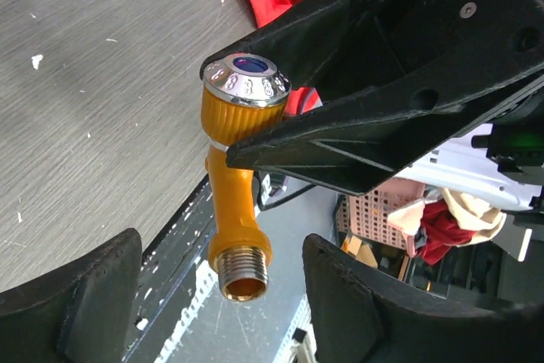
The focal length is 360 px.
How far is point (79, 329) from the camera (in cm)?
8.7
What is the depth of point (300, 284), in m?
0.761
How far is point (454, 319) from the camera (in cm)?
5.1
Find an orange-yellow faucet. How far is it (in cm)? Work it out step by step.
Pixel: (246, 86)
Edge pixels: (233, 299), (248, 54)
Size in pixels = √((248 − 233)² + (299 − 54)²) = 245 px
Physical size ≈ 10.4 cm
Distance from the camera = focal length × physical size / size in pixels = 360 × 10.4 / 245 = 15.3 cm
